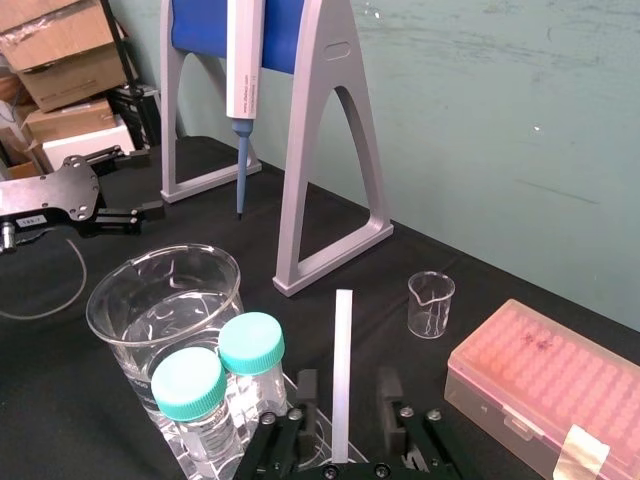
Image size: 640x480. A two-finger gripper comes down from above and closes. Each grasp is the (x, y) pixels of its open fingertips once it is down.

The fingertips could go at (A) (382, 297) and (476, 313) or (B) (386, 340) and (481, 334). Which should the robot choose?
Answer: A

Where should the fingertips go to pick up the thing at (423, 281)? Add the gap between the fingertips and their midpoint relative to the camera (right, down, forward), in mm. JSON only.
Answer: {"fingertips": [[394, 304], [462, 316]], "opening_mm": 60, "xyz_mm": [93, 58, 355]}

